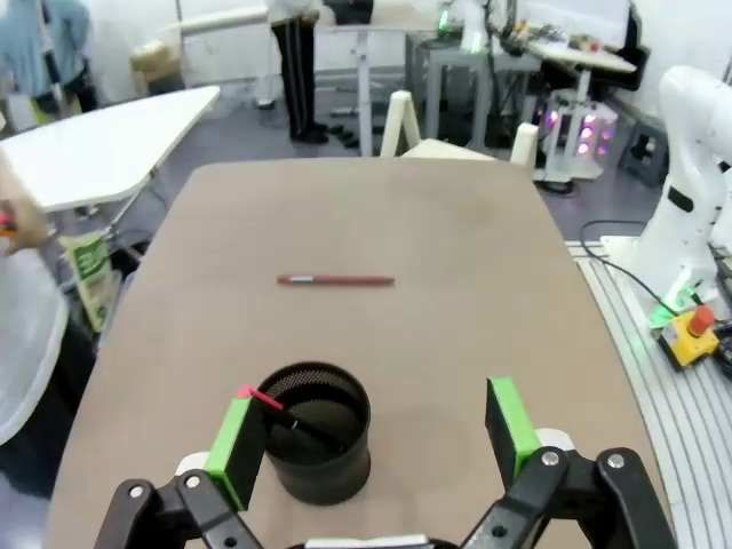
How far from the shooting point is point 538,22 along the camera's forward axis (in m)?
2.067

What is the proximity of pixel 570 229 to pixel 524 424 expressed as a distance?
2.281 metres

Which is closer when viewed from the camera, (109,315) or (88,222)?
(109,315)

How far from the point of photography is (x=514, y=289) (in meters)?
0.486

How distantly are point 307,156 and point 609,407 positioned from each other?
103.92 inches

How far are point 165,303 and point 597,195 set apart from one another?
2638mm

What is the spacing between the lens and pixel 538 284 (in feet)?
1.612

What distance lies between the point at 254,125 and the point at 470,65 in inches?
75.31

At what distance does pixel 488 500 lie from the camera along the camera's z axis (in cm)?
31.0

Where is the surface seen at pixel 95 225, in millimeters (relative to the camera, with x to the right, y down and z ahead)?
(-1689, -346, 2171)

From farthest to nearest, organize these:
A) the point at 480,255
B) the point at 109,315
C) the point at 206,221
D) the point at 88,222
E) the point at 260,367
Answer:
1. the point at 88,222
2. the point at 109,315
3. the point at 206,221
4. the point at 480,255
5. the point at 260,367

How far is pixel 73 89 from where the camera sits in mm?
1899

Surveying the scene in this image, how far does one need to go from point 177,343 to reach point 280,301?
13.0 cm

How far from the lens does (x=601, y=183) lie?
248.0 cm

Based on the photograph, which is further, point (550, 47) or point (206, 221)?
point (550, 47)

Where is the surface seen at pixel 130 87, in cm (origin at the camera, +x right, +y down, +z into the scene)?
(-240.4, -196.8, 340.2)

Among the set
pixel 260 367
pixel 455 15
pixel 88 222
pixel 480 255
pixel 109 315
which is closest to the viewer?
pixel 260 367

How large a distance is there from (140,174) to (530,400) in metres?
0.765

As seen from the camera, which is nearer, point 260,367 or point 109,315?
point 260,367

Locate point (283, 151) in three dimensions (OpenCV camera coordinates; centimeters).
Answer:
(-60.2, -92.0, 279.6)

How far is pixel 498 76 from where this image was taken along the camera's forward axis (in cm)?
232.0

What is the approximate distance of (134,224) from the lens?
209.8 cm

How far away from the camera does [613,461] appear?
0.087 meters
